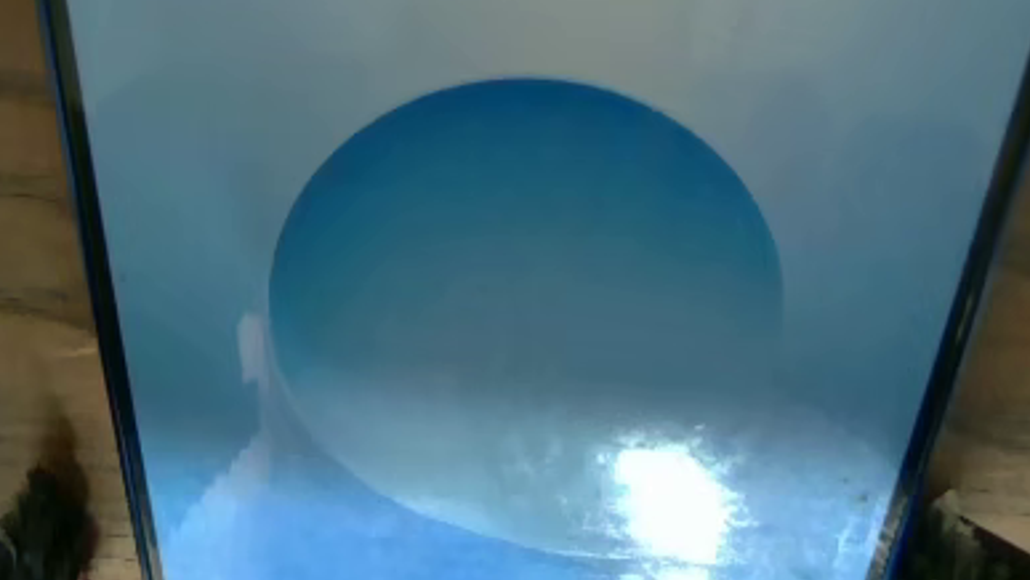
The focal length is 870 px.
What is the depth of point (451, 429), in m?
0.080
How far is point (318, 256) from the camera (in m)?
0.073
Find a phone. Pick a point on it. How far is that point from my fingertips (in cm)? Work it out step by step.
Where the fingertips would meet: pixel (479, 557), depth ≈ 9.5 cm
Phone: pixel (554, 51), depth ≈ 6.6 cm
Forward = object depth − fingertip depth = 6.6 − 9.5 = -2.9 cm
Right of the fingertips ≈ 0.6 cm
Down from the fingertips ≈ -4.9 cm
Total distance = √(forward² + right² + down²) = √((-2.9)² + 0.6² + (-4.9)²) = 5.7 cm
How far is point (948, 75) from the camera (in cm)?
6.6
